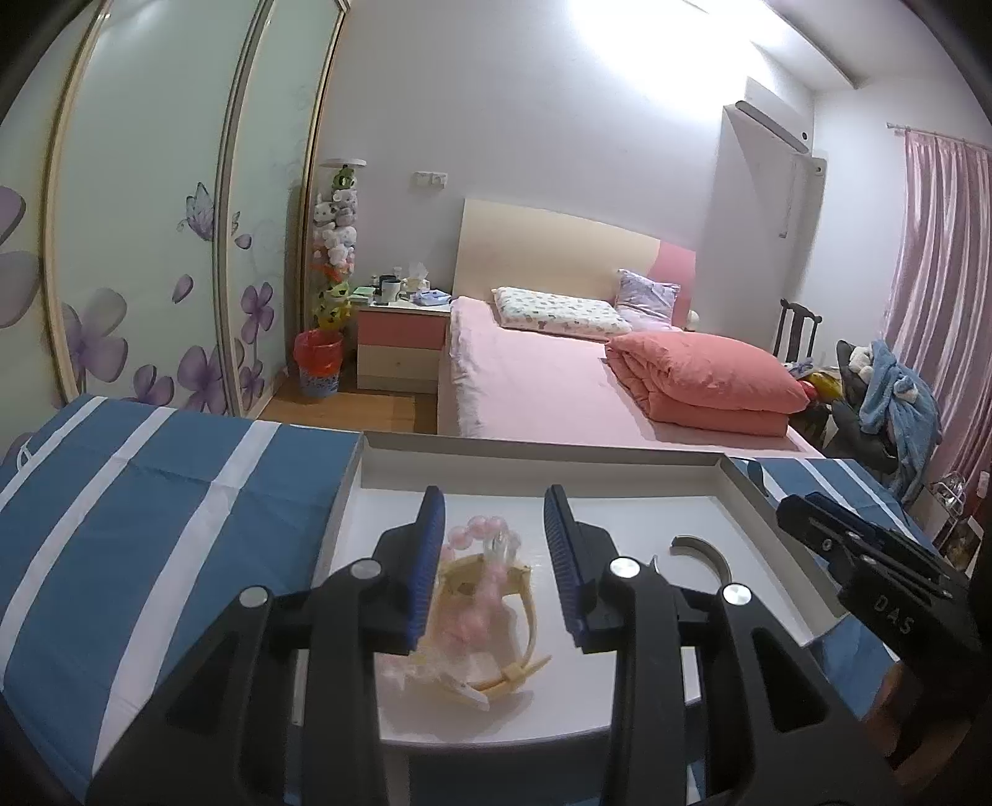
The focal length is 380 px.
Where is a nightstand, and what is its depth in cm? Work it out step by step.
Pixel: (401, 336)
Endpoints: (398, 391), (404, 300)
Apparent size = sqrt((404 - 398)**2 + (391 - 300)**2) = 91 px
True size ~ 46.6 cm
Depth = focal length * true size / apparent size = 380 * 46.6 / 91 = 194.6 cm
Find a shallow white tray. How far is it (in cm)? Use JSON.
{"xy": [645, 496], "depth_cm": 29.9}
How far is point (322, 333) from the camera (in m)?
1.802
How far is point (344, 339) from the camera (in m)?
1.899
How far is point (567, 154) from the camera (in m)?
1.786
